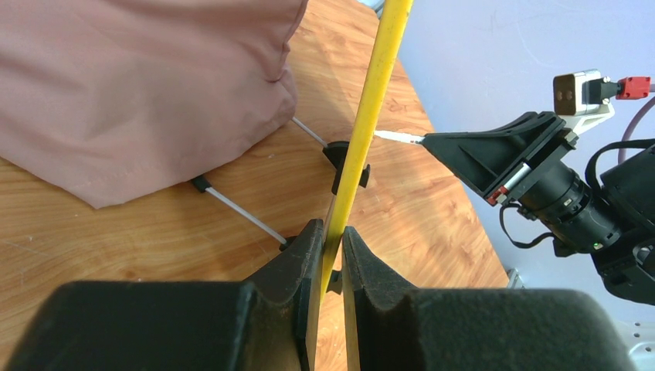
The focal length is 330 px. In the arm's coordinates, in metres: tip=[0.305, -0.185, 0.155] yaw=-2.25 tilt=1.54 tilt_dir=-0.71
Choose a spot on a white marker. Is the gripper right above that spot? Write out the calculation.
White marker: at (405, 138)
Where the gripper would land: (195, 305)
Error right in the picture ≈ 0.128 m
Error up in the picture ≈ 0.175 m
Picture right, in the arm's axes = (cos(yaw), sin(yaw)) = (cos(-2.25), sin(-2.25)) = (-0.628, -0.778)
Picture up, in the arm's axes = (-sin(yaw), cos(yaw)) = (0.778, -0.628)
Move = error right × picture right + error up × picture up = 0.128 × (-0.628, -0.778) + 0.175 × (0.778, -0.628) = (0.056, -0.209) m
Target = tip + move = (0.305, -0.185) + (0.056, -0.209) = (0.361, -0.394) m
Length of the move = √(0.056² + (-0.209)²) = 0.216 m
Lined up (within 0.02 m)? 0.216 ≥ 0.02, so no
